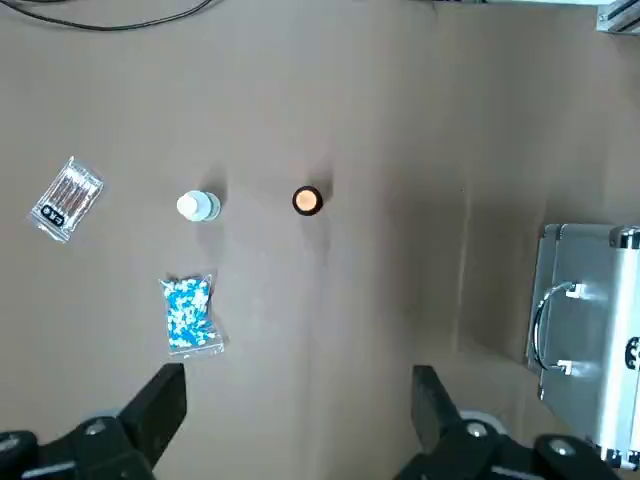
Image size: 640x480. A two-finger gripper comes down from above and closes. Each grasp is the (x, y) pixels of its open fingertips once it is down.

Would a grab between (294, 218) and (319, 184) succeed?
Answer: Yes

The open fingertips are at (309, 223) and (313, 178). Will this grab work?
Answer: Yes

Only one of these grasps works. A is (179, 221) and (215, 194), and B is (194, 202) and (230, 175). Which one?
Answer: A

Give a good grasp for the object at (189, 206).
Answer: [[178, 220], [211, 188]]

